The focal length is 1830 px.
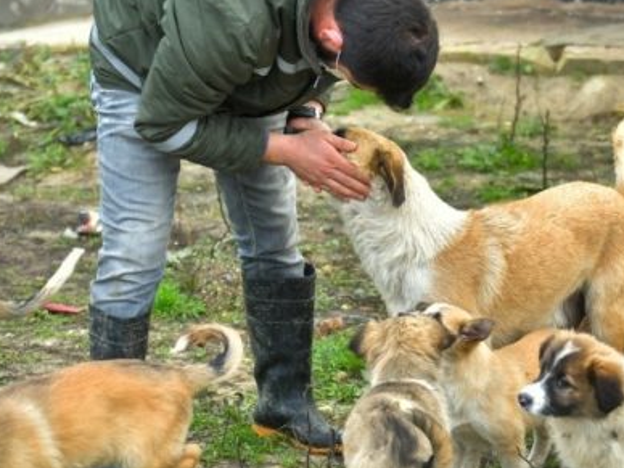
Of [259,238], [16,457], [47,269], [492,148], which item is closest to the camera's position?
[16,457]

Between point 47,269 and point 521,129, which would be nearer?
point 47,269

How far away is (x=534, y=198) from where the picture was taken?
731 cm

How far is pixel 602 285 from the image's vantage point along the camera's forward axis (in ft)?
23.6

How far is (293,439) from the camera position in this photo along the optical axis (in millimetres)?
6815

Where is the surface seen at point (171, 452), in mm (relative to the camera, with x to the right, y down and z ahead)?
(-451, 701, 5875)

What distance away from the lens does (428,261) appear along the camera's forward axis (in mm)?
6953

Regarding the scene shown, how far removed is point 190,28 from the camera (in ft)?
17.9

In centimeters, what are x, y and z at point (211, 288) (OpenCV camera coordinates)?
(-49, 26, 886)

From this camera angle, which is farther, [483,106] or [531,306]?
[483,106]

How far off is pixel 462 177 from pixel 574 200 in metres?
3.98

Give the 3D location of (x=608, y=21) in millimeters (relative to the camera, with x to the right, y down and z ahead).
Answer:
(2273, -1626, 13944)

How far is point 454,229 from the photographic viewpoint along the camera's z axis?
705 cm

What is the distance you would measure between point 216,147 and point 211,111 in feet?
0.39

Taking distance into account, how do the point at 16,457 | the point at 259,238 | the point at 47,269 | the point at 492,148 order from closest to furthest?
the point at 16,457, the point at 259,238, the point at 47,269, the point at 492,148

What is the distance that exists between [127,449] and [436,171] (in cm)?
579

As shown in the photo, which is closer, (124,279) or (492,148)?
(124,279)

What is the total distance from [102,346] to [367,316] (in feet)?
8.16

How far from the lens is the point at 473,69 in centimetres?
1320

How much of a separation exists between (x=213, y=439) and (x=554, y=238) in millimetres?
1527

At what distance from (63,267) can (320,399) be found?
1.17 m

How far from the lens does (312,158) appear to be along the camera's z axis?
5930mm

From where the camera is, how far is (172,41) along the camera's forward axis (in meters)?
5.51
